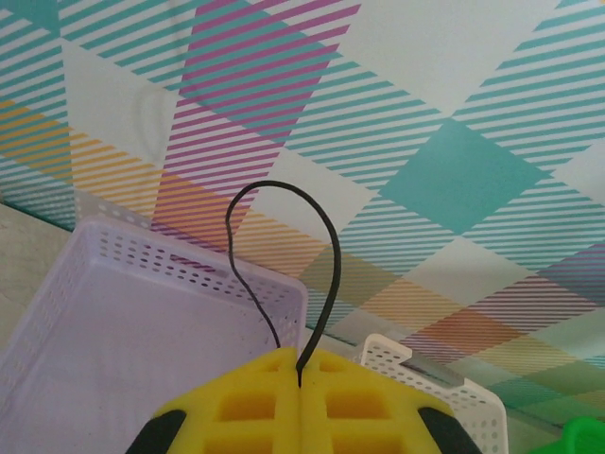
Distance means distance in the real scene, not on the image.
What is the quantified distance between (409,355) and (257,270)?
0.210m

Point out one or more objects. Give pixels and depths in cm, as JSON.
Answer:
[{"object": "perforated lilac basket", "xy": [170, 253], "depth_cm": 40.8}]

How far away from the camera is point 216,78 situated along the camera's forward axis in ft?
0.857

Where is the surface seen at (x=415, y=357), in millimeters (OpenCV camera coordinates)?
(144, 158, 449)

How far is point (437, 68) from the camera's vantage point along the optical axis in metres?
0.224

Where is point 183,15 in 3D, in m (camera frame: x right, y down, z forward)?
(-0.071, -0.134, 0.231)

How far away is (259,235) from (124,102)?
0.175 metres

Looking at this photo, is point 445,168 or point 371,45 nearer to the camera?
point 371,45

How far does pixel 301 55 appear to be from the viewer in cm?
23.5

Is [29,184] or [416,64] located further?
[29,184]

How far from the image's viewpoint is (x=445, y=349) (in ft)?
1.623

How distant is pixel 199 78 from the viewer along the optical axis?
263mm

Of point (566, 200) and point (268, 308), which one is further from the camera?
point (268, 308)

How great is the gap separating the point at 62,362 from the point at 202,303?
154mm

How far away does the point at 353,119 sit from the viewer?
0.263 m

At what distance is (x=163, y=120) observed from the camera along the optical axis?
0.299 meters

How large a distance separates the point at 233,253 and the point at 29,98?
0.237 m

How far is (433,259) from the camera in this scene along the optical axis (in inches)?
14.23
